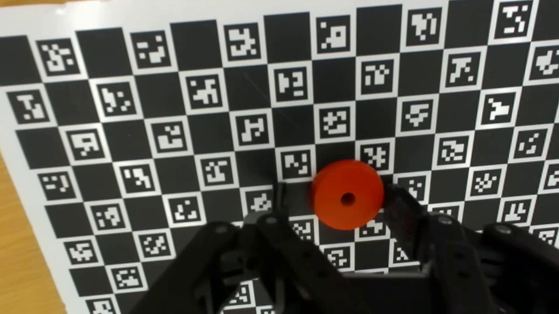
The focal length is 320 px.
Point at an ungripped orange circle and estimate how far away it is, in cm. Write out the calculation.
Position in the image: (347, 185)
Endpoints: (311, 194), (383, 194)
Apparent size = 383 - 311 = 72 px
True size ≈ 3.6 cm
Depth = focal length · true size / apparent size = 320 · 3.6 / 72 = 16.0 cm
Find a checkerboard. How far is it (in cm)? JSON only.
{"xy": [214, 131], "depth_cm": 15.4}
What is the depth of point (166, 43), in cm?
13.9
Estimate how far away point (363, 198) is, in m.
0.16
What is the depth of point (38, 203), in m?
0.16
